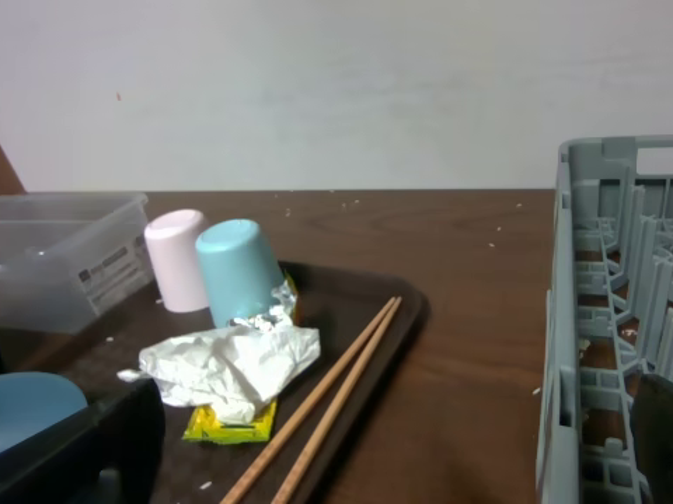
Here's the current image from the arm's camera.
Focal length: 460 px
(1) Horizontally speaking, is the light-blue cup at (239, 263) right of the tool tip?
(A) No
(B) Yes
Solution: A
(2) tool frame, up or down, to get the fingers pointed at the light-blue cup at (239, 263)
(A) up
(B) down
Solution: B
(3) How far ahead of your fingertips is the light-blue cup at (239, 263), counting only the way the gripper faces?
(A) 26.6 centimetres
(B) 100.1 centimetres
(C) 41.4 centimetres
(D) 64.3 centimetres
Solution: A
